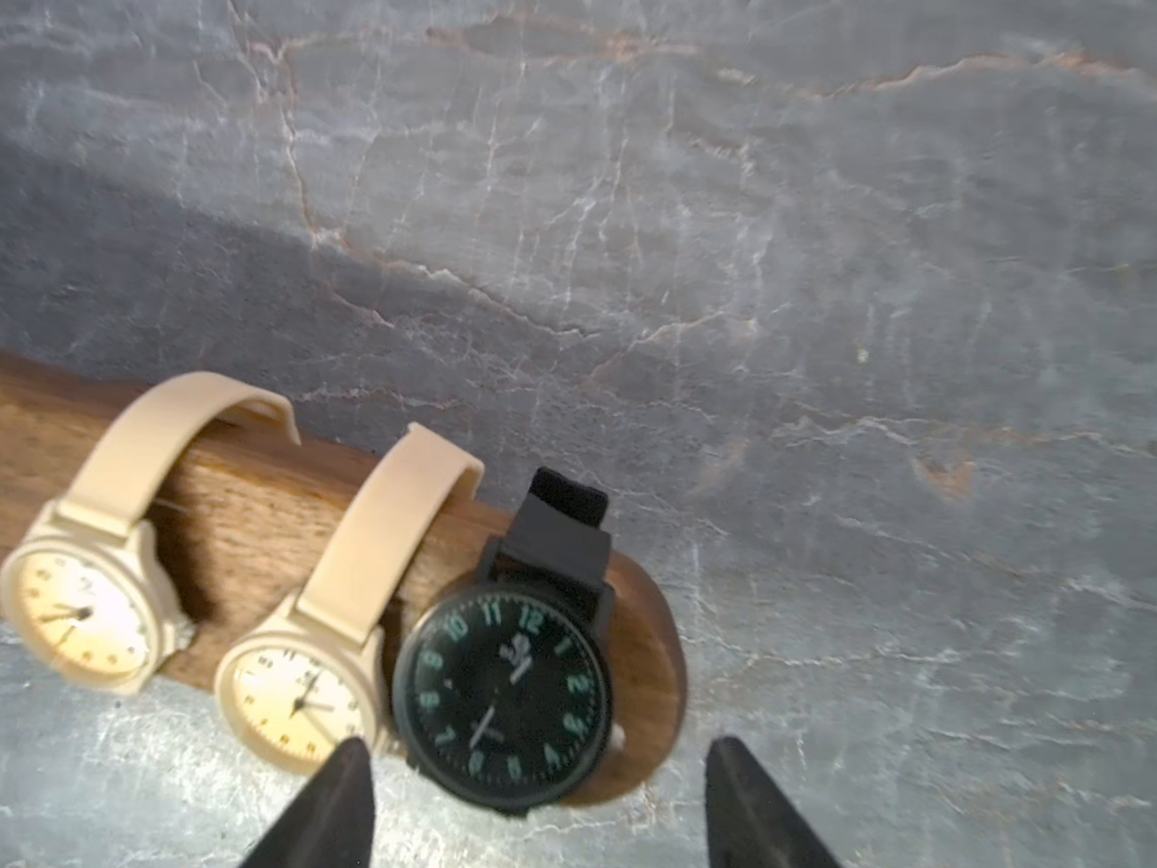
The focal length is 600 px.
If a tape measure were stretched from the black watch near (x=503, y=683) to the chunky watch near (x=87, y=597), which way would it unroll in the image, right or left?
Left.

Would pulling the black watch near (x=503, y=683) toward the chunky watch near (x=87, y=597) mean dragging it to the right in the image?
No.

